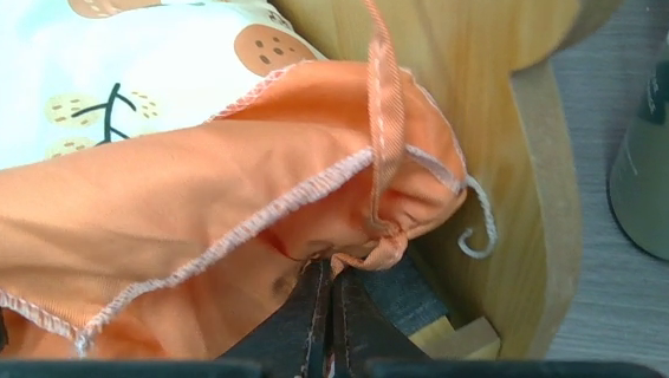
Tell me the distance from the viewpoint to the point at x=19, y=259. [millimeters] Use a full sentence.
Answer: The range from the camera to the point at x=19, y=259 is 91 millimeters.
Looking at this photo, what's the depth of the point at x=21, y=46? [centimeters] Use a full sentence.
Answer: The z-distance from the camera to the point at x=21, y=46 is 16.4 centimeters.
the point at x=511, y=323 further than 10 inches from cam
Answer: no
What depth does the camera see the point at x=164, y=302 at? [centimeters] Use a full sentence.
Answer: Looking through the camera, the point at x=164, y=302 is about 11.0 centimeters away.
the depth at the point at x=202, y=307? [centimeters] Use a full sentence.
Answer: From the lens, the point at x=202, y=307 is about 11.7 centimeters away.
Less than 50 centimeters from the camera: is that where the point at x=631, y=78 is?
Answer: yes
